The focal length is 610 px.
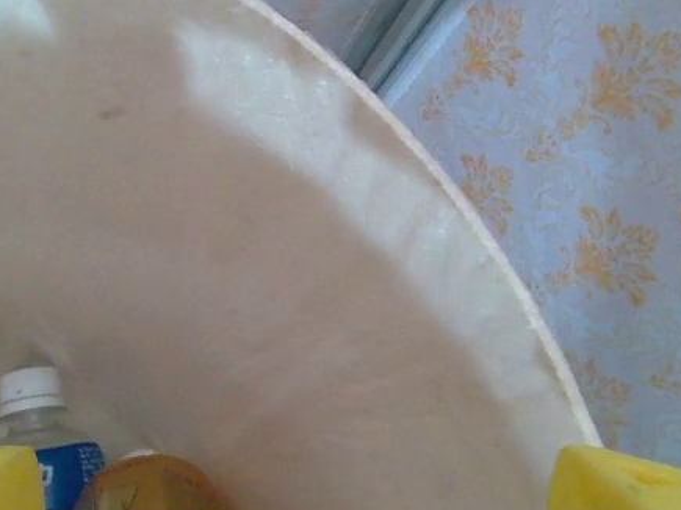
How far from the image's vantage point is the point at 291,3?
37.6 cm

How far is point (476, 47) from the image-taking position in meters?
0.381

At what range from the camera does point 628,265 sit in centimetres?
33.1

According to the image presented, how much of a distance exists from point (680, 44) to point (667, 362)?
0.156 meters

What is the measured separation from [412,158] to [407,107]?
0.348 meters

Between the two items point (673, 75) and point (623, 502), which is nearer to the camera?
point (623, 502)

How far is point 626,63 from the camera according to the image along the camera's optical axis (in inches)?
12.03

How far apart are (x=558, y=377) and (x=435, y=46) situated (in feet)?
1.115

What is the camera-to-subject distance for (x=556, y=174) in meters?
0.356

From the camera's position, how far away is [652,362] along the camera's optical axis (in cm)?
33.3

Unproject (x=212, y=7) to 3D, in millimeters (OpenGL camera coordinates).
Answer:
(-24, 47, -113)

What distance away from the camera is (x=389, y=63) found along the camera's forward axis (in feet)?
1.400

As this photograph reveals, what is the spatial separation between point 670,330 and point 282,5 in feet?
0.933

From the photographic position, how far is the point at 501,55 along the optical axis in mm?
368

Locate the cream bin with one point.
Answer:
(304,265)

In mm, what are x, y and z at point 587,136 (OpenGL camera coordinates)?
(131, 63, -333)

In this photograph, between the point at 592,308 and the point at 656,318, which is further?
the point at 592,308

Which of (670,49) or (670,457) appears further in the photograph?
(670,457)
